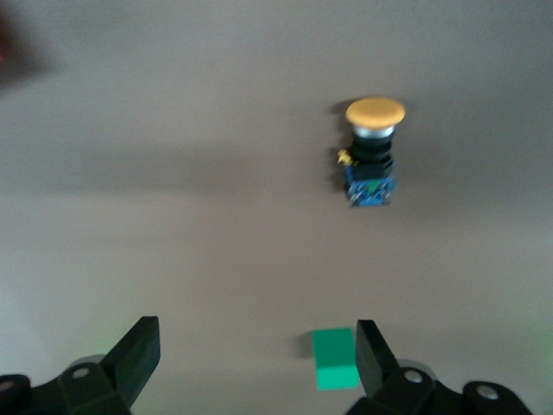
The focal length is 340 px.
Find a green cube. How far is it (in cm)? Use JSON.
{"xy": [334, 343], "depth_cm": 39.7}
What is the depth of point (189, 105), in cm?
24.5
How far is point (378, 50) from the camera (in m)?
0.227
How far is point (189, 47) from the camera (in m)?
0.222
